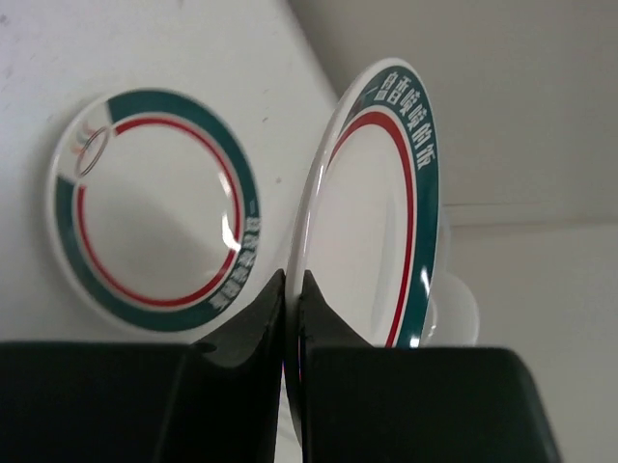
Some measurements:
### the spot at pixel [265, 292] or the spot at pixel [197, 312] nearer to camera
spot at pixel [265, 292]

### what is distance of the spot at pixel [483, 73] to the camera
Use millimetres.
534

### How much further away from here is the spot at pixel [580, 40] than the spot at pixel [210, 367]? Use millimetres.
424

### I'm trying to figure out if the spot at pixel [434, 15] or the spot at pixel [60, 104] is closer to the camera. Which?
spot at pixel [60, 104]

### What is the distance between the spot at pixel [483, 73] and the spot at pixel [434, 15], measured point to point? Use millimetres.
112

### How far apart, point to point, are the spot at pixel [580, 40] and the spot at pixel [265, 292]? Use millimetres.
560

